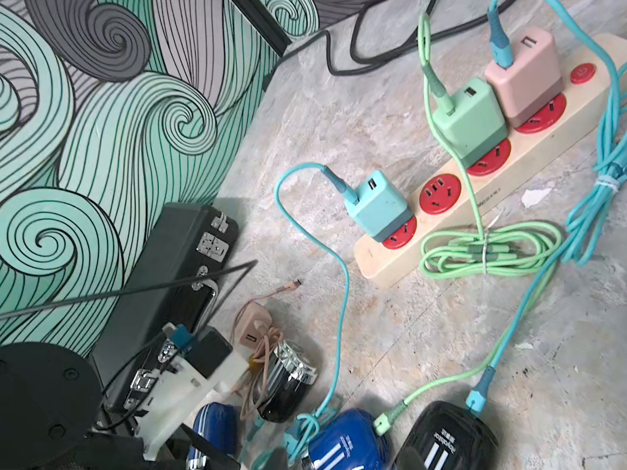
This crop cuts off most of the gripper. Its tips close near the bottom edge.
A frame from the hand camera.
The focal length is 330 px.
[INFO] the loose pink charger at x=250, y=333 camera range: 38.4 cm
[INFO] end effector tip to the power strip at x=584, y=109 distance: 28.1 cm
[INFO] the loose pink charger at x=250, y=333 sideways correction: left by 10.4 cm
